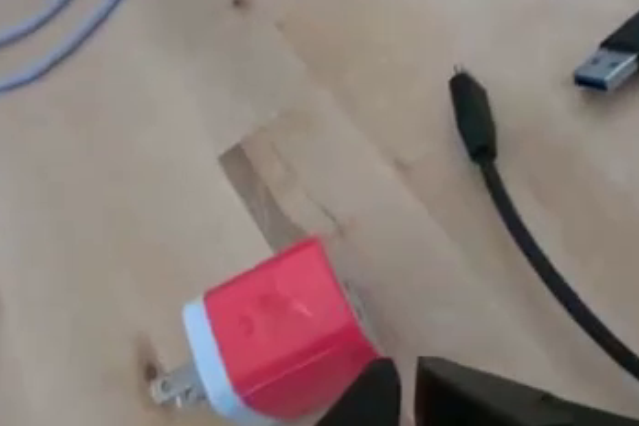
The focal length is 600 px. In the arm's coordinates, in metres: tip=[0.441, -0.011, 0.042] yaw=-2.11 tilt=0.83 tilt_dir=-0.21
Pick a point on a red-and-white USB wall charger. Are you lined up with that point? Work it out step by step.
Red-and-white USB wall charger: at (274, 335)
Spot straight below the gripper: (447, 422)
Gap right in the picture: about -0.032 m
Gap up in the picture: about 0.016 m
Picture right, in the arm's axes = (cos(yaw), sin(yaw)) = (cos(-2.11), sin(-2.11)) = (-0.513, -0.858)
Picture up, in the arm's axes = (-sin(yaw), cos(yaw)) = (0.858, -0.513)
Move = gap right * picture right + gap up * picture up = -0.032 * (-0.513, -0.858) + 0.016 * (0.858, -0.513) = (0.030, 0.019) m
Goal = tip + move = (0.441, -0.011) + (0.030, 0.019) = (0.471, 0.008) m
Distance to move = sqrt(0.030^2 + 0.019^2) = 0.036 m
Lined up (within 0.02 m)? 0.036 >= 0.02, so no
